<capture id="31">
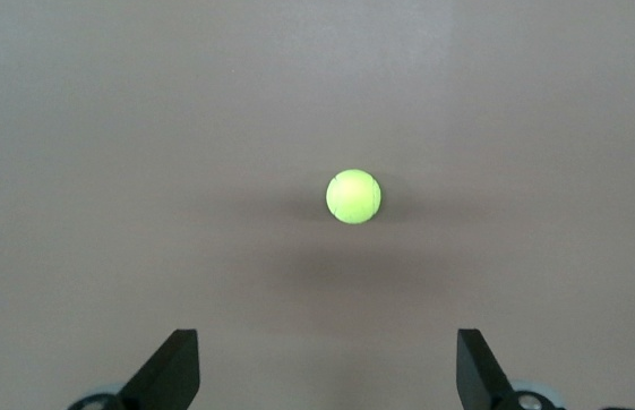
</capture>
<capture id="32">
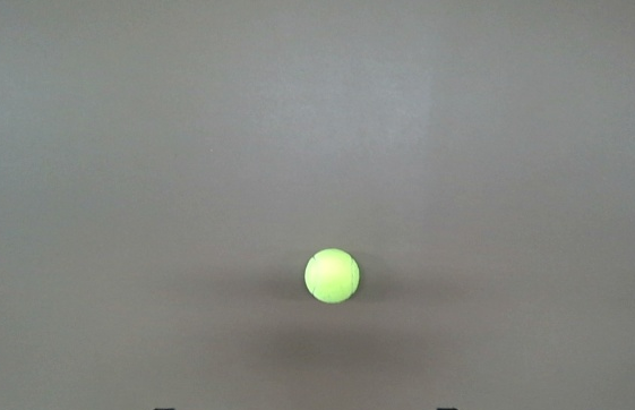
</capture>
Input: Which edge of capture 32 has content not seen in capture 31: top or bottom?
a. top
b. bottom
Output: a.
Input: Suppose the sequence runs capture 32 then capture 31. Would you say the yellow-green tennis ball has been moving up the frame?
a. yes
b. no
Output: a.
